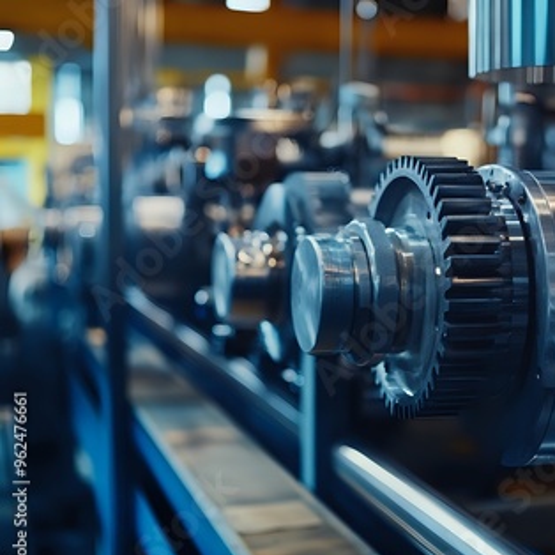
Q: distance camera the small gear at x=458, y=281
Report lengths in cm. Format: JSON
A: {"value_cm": 122.5}
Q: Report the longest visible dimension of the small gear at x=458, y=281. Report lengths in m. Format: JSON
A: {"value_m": 0.200}
